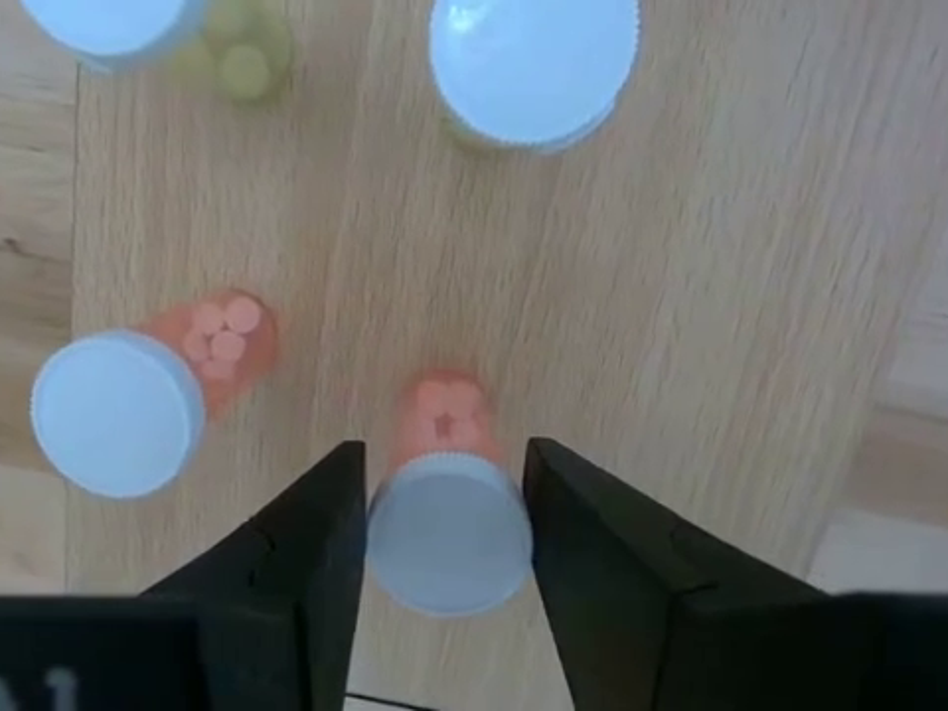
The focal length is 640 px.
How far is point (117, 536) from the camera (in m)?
0.178
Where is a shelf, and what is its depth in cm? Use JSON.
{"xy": [735, 297], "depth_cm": 14.5}
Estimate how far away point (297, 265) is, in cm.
15.3
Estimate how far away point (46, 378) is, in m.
0.098
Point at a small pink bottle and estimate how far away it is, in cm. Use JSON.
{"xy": [441, 518], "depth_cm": 9.8}
